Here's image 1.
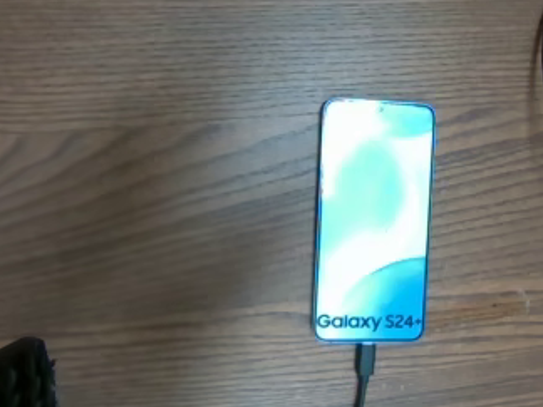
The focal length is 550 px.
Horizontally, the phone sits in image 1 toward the right.
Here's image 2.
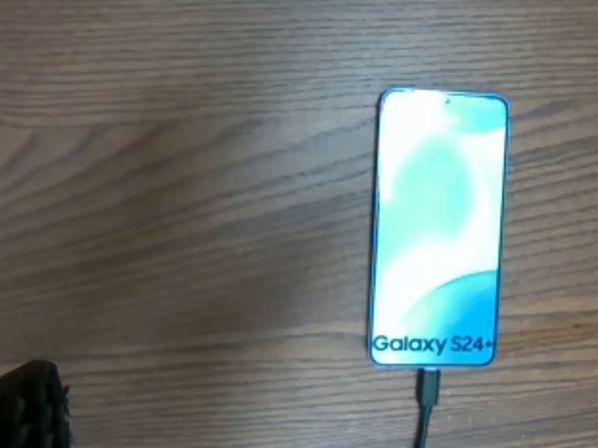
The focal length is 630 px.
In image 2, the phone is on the right.
